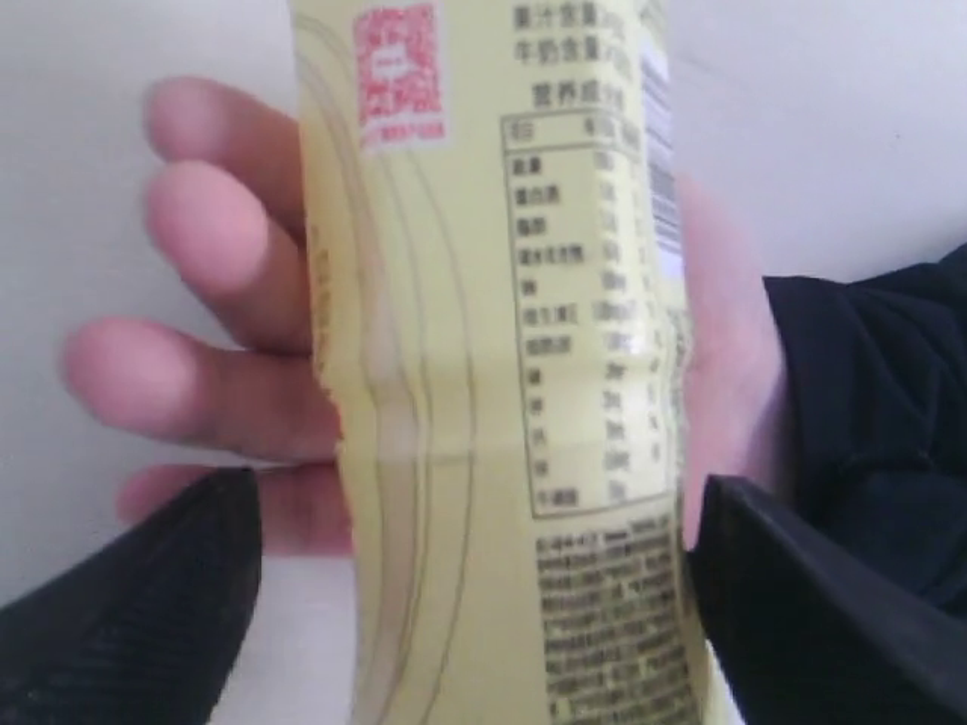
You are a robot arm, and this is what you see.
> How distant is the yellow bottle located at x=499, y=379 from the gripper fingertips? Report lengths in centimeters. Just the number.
3.9
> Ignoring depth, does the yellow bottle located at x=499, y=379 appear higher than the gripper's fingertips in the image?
yes
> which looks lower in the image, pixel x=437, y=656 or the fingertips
pixel x=437, y=656
